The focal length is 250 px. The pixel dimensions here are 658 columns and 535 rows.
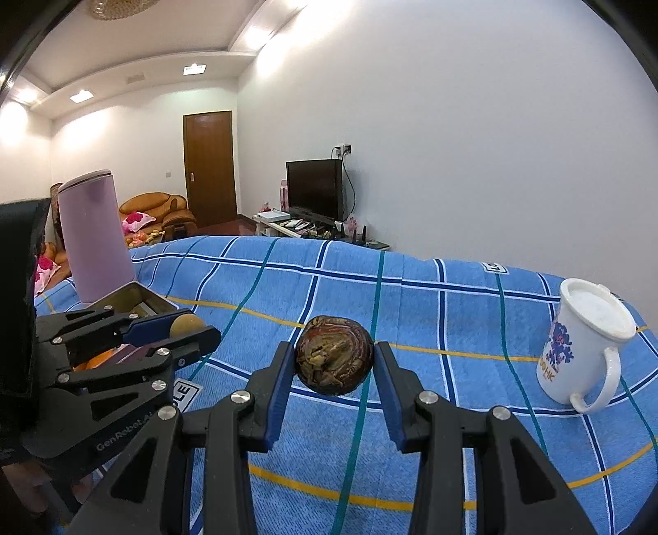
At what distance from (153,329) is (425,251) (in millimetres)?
1402

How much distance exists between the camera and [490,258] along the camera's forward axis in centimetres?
104.2

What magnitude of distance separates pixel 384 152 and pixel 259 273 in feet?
4.54

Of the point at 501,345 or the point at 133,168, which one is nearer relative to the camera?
the point at 501,345

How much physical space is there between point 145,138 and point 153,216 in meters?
1.45

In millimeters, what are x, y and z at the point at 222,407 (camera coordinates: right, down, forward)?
(-36, 41, 71)

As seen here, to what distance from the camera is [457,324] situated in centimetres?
25.2

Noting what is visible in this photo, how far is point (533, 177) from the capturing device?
740 millimetres

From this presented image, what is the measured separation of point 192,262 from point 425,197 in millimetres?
1237

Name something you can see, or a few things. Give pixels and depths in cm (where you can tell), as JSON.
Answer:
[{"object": "tan fruit", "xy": [184, 323], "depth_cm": 14.6}, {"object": "white printed mug", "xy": [584, 346]}, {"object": "dark brown wrinkled fruit", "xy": [333, 360], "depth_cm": 10.8}, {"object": "tall pink tumbler", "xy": [96, 239]}, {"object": "tin", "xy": [143, 298], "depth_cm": 29.0}]

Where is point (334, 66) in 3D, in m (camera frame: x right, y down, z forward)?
(0.017, -1.698, 1.427)

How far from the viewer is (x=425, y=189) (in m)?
1.24

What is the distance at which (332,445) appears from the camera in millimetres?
151

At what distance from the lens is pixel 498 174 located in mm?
880

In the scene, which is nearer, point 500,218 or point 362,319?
point 362,319

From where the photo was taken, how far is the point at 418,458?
0.442 ft

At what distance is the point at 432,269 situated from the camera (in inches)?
11.27

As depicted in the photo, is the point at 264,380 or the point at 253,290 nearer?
the point at 264,380
